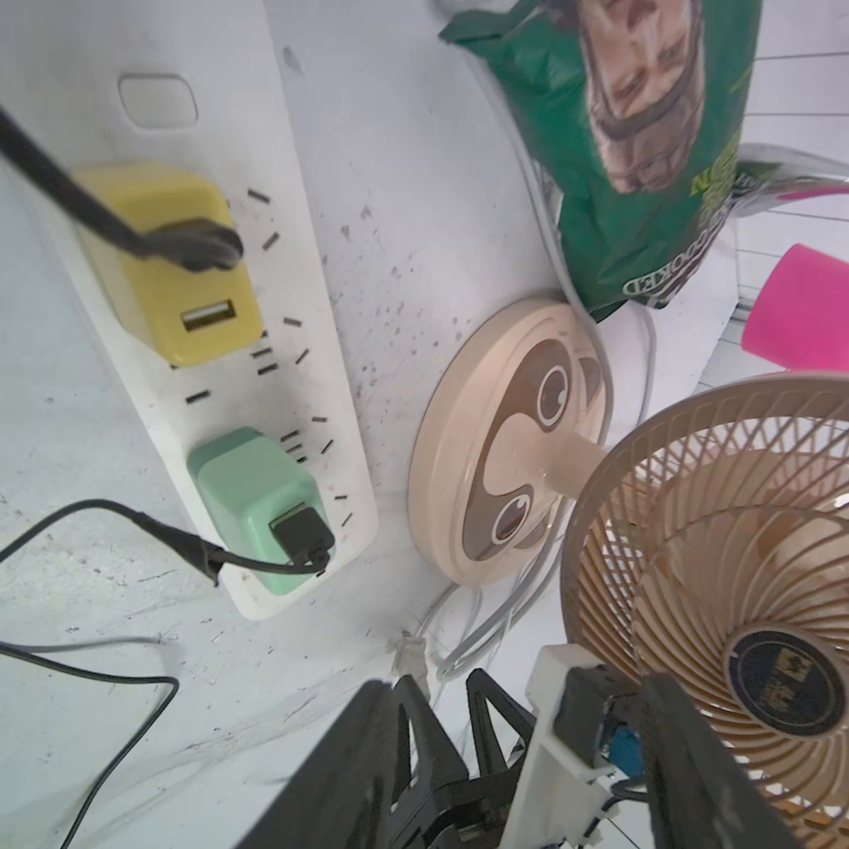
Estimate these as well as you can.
Do we move right or left to line up with the green adapter?

left

Give the along-axis distance from the fingertip plane to the green adapter. I need it in cm.

7.0 centimetres

Depth to the power strip, please. I need it in cm.

16.7 centimetres

what correction lines the end effector up with the power strip? horizontal and vertical
I need it in cm.

left by 8.9 centimetres, up by 9.8 centimetres

